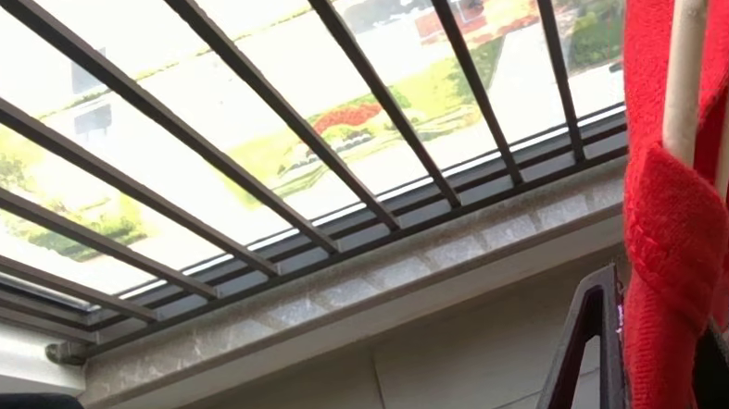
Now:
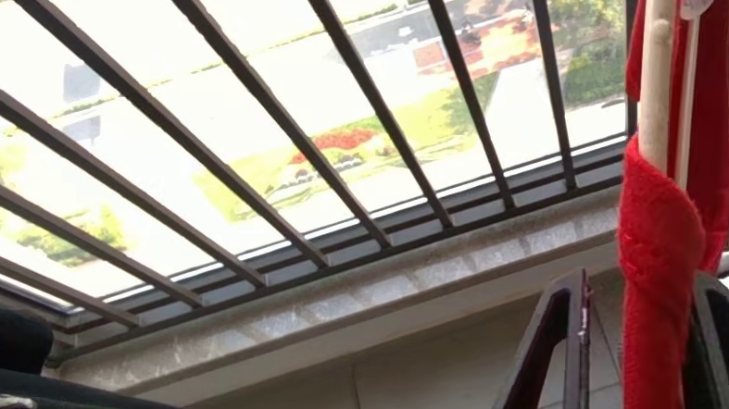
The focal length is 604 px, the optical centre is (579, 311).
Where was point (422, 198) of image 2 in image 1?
[428, 178]
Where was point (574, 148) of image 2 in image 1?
[581, 118]
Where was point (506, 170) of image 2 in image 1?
[511, 145]
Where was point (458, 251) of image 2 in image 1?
[469, 230]
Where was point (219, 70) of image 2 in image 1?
[209, 57]
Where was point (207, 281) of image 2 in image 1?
[220, 273]
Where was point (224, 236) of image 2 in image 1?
[233, 227]
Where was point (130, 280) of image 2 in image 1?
[143, 276]
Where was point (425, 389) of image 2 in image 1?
[443, 369]
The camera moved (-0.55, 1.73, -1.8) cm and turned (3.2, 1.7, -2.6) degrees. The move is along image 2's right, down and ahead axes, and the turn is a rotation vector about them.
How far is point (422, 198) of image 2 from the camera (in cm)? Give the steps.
Match in image 1: (428, 178)
Lens distortion: small
Corrected for the turn = (428, 178) rotated by (-3.2, -1.7, 2.6) degrees = (416, 205)
Shift in y = 205 - 198 = 7 px, too small to triangulate
Estimated depth ~ 123.3 cm
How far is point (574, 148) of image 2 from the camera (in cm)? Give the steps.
Match in image 1: (581, 118)
Lens distortion: small
Corrected for the turn = (581, 118) rotated by (-3.2, -1.7, 2.6) degrees = (571, 154)
Shift in y = 154 - 148 = 6 px, too small to triangulate
Estimated depth ~ 121.2 cm
